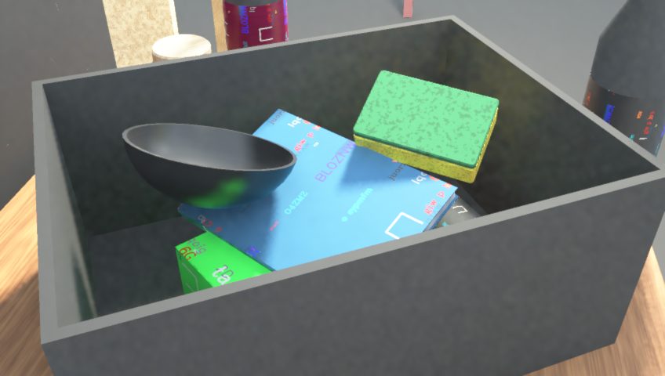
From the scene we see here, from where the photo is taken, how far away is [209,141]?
569 mm

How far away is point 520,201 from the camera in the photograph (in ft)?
1.99

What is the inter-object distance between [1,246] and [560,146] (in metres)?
0.53

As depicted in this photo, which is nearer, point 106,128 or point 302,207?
point 302,207

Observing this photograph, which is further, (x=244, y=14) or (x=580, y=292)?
(x=244, y=14)

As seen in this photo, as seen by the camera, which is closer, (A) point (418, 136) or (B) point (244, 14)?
(A) point (418, 136)

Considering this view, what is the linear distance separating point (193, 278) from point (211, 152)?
0.11m

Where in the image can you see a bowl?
(207, 153)

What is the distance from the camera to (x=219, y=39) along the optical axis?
2152mm

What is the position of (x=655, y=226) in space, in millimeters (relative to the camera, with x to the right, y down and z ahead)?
(227, 27, 461)

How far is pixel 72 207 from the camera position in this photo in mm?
557

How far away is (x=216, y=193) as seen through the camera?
1.520ft

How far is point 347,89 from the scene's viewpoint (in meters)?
0.66

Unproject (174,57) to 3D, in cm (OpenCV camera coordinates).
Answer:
(-16.2, -13.4, 67.2)

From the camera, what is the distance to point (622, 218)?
0.44 meters

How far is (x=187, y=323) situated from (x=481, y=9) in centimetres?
362.8

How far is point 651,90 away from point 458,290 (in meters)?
0.28

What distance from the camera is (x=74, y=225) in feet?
1.77
